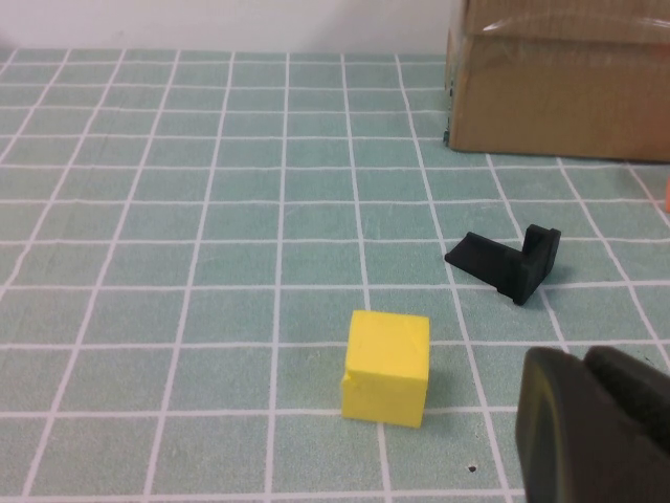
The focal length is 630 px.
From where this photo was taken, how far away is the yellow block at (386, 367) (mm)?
It's 260 mm away.
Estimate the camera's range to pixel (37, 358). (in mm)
The depth is 308 mm.
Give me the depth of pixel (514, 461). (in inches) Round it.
Depth: 11 in.
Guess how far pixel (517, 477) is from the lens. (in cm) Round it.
That's 26 cm.
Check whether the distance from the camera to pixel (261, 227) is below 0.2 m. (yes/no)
no
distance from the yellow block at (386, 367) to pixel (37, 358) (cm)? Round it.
approx 17 cm
